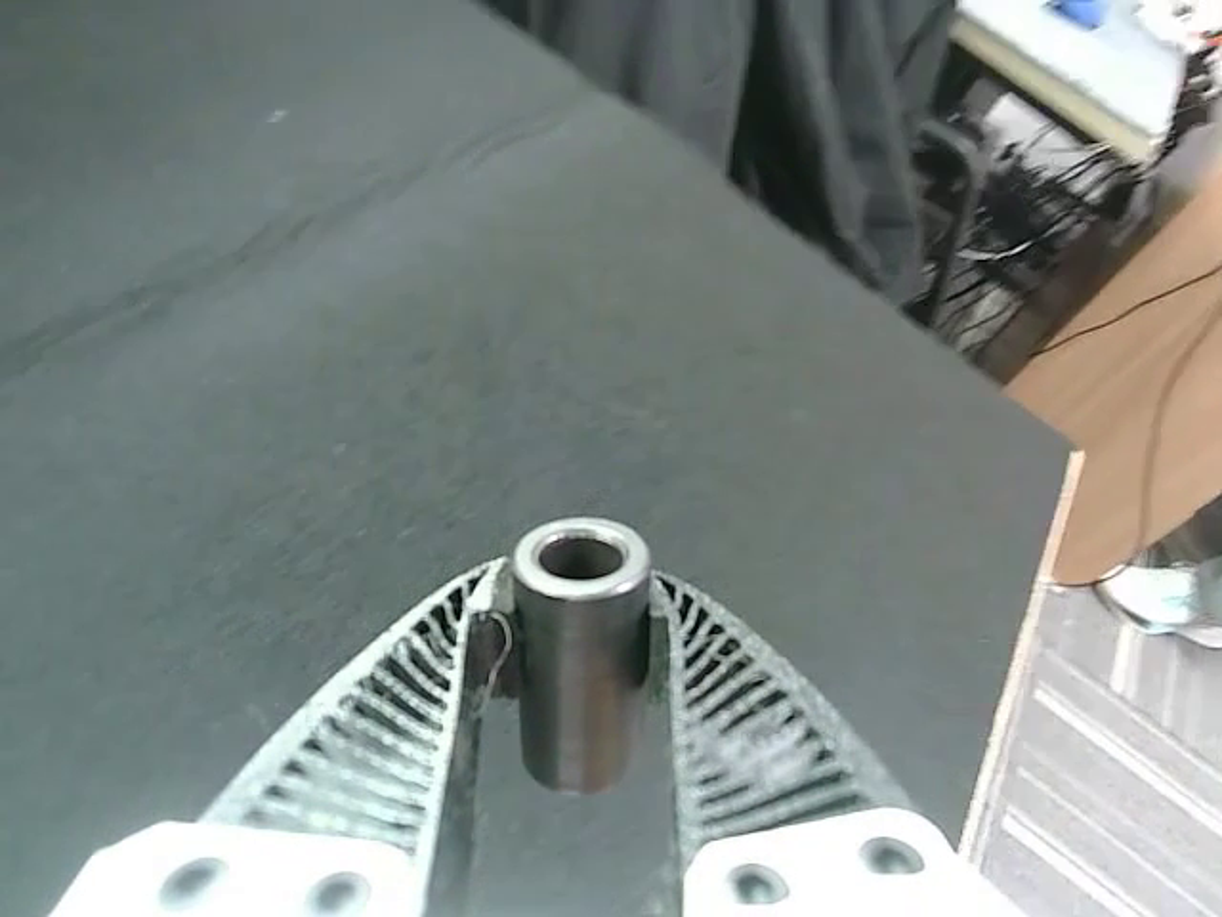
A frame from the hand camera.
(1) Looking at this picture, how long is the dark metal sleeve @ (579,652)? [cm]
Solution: 4.3
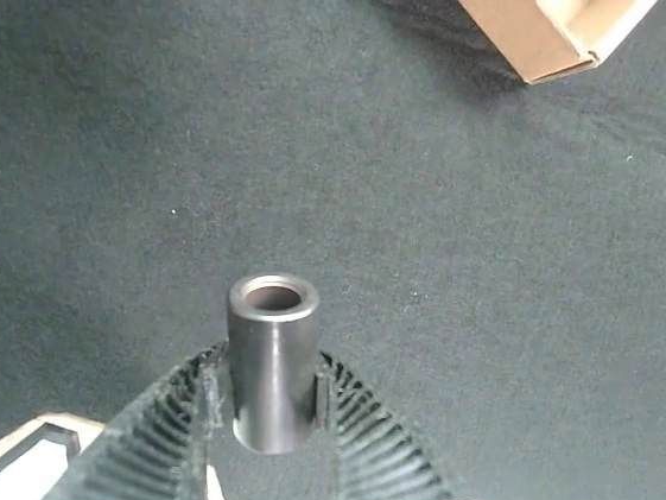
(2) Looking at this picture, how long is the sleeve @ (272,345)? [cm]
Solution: 4.1
